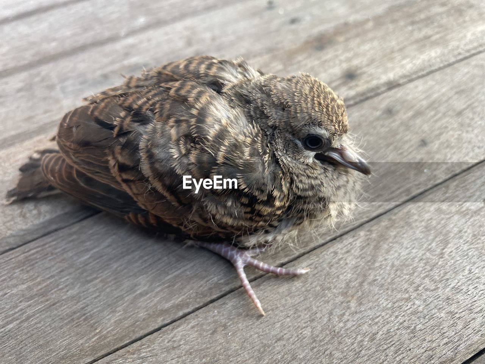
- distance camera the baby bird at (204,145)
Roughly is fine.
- 0.13 m
